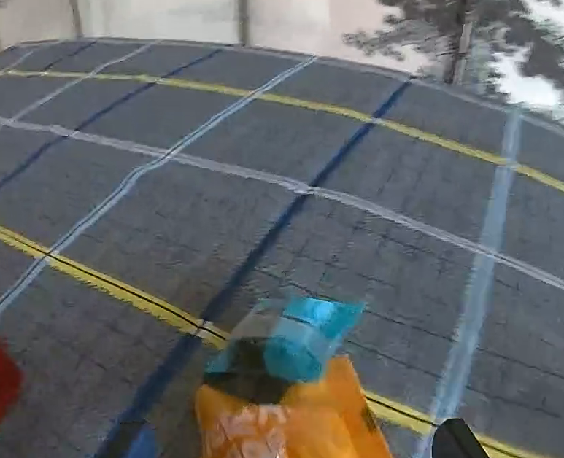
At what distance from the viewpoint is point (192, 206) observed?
0.25 m

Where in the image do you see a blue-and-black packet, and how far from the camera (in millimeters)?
[288,344], 144 millimeters

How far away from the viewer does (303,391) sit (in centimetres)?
13.2

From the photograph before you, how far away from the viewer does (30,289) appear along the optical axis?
0.20 meters

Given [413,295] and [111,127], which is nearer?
[413,295]

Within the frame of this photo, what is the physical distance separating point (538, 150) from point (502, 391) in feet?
0.78

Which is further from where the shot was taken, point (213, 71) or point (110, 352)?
point (213, 71)

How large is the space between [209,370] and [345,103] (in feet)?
0.85

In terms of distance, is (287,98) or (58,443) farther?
(287,98)

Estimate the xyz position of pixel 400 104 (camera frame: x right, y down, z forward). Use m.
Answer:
(0.097, -0.106, 0.358)

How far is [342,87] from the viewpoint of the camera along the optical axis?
1.251ft

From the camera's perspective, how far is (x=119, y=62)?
0.46 metres

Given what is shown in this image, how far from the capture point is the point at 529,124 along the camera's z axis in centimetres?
35.3

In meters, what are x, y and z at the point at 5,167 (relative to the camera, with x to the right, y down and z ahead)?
(-0.212, -0.056, 0.299)

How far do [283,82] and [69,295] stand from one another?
270mm

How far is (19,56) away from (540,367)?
712 mm

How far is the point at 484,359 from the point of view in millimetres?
168

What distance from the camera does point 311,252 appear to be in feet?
0.71
